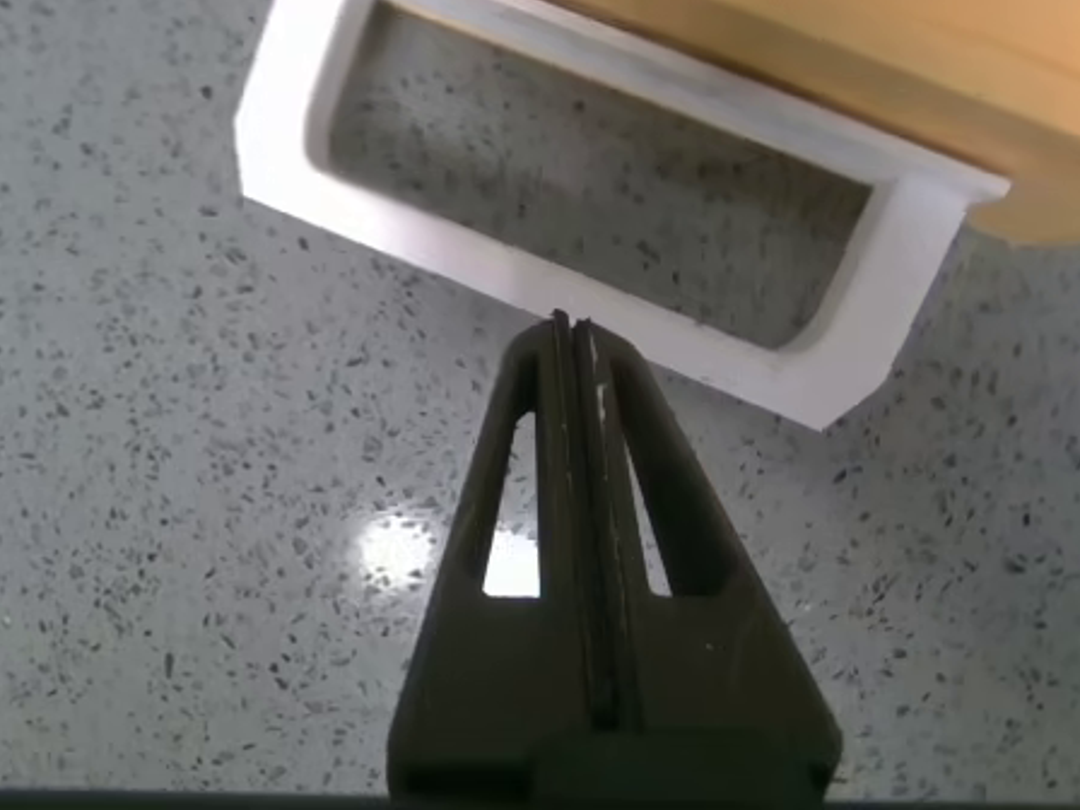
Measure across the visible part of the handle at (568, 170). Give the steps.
True size ≈ 14.5 cm
Edges: (258, 48), (918, 307)
Apparent size = √((918 − 258)² + (307 − 48)²) = 709 px
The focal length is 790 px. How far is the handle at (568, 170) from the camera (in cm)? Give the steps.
Distance from the camera = focal length × true size ÷ apparent size = 790 × 14.5 ÷ 709 = 16.2 cm
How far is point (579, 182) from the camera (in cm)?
20.1
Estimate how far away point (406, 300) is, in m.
0.210
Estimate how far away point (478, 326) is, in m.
0.208
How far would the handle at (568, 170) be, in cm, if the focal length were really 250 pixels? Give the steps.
Distance from the camera = focal length × true size ÷ apparent size = 250 × 14.5 ÷ 709 = 5.1 cm
